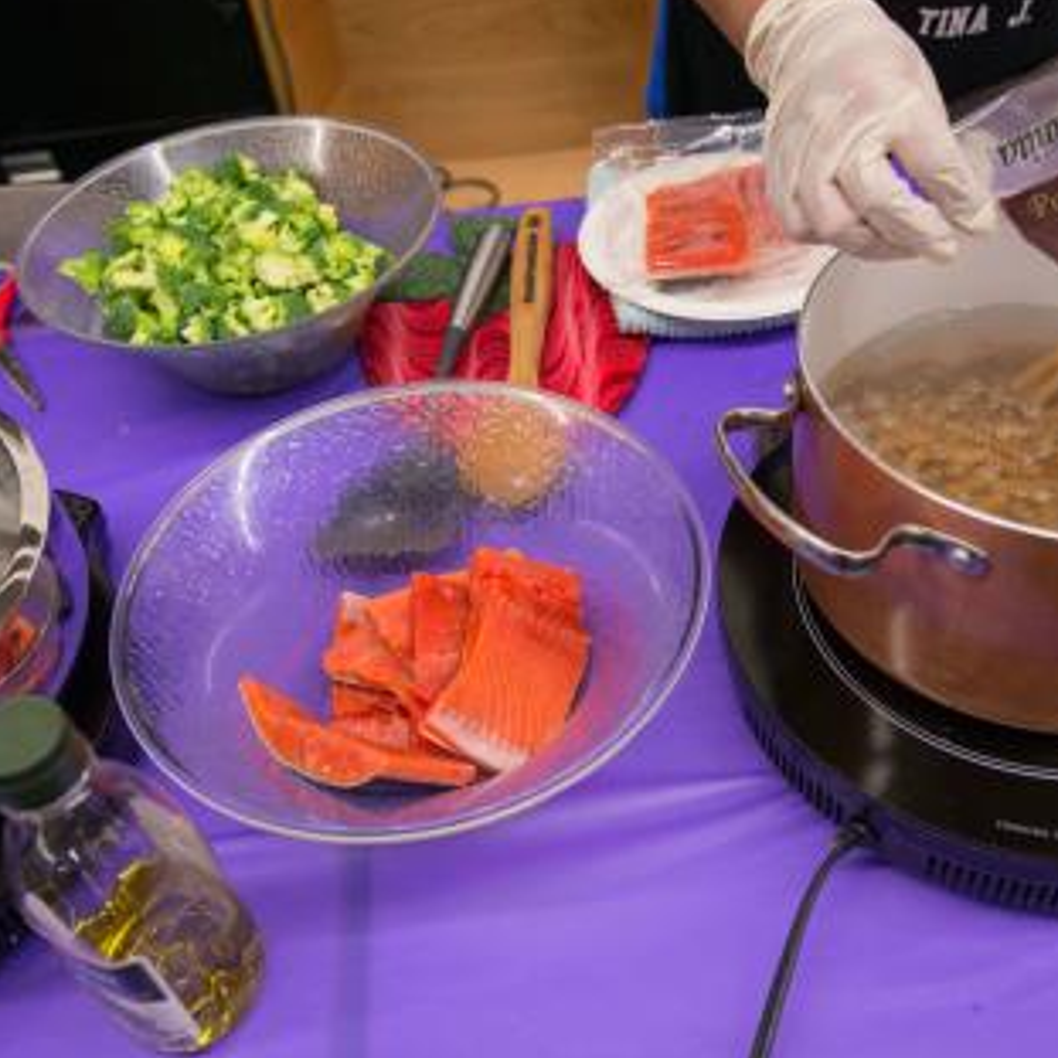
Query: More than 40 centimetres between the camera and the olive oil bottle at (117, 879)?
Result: yes
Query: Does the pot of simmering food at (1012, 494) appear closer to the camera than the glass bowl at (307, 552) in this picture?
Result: yes
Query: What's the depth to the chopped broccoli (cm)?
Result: roughly 85.6 centimetres
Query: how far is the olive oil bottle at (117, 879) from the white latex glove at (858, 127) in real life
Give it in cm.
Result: roughly 47.0 centimetres
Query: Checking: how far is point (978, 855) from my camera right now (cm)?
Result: roughly 57.5 centimetres
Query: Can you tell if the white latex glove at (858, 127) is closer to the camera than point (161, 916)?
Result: no
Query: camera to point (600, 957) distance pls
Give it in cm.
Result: roughly 60.6 centimetres
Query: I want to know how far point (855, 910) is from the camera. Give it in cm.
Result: roughly 61.1 centimetres
